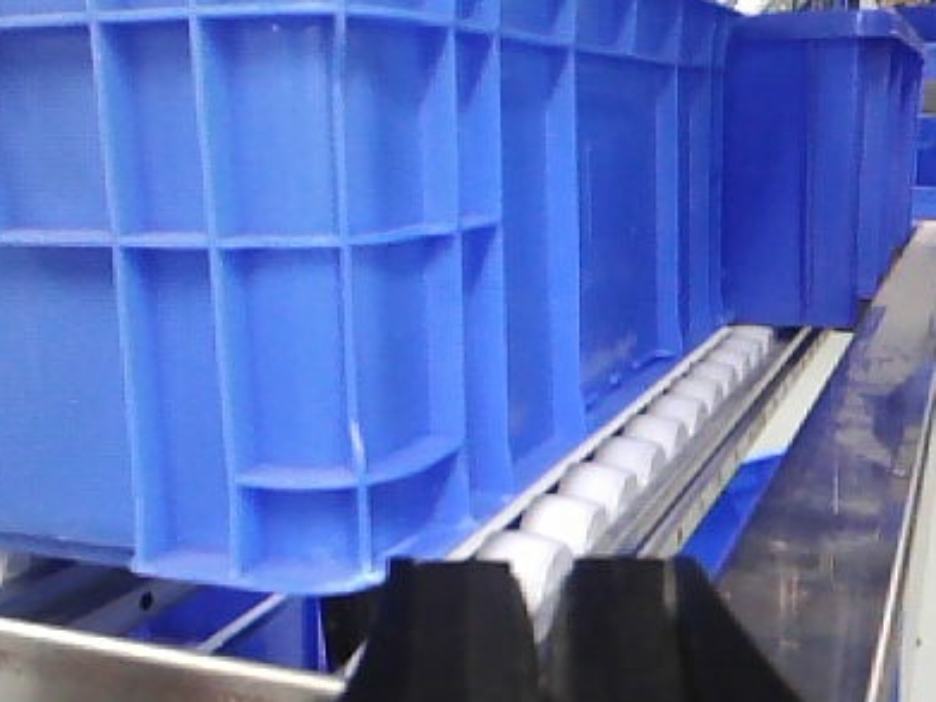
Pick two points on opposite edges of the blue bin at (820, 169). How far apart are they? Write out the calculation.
Real size: about 16.8 cm
Opposite edges: (816, 323), (825, 12)
Size in pixels = sqrt((825 - 816)^2 + (323 - 12)^2) = 311 px
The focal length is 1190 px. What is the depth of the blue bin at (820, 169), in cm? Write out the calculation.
Depth = focal length * real size / size in pixels = 1190 * 16.8 / 311 = 64.3 cm
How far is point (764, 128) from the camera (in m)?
0.638
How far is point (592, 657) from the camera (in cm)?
9.6
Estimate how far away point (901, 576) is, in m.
0.262
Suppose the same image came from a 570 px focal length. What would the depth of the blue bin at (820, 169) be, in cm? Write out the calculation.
Depth = focal length * real size / size in pixels = 570 * 16.8 / 311 = 30.8 cm
